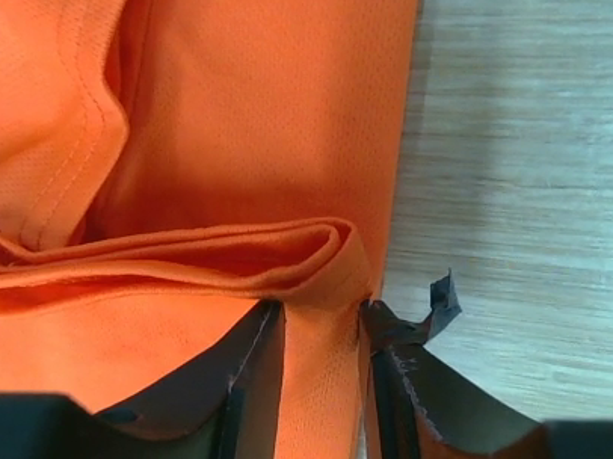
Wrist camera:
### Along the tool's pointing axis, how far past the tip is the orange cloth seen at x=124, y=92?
Still 4.2 centimetres.

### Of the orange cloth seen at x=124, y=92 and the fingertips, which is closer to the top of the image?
The orange cloth seen at x=124, y=92 is nearer the top of the image than the fingertips.

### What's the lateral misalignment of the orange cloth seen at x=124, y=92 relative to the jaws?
It's 4.9 centimetres left.

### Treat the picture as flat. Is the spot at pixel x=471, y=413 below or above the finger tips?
The spot at pixel x=471, y=413 appears below the finger tips in the picture.

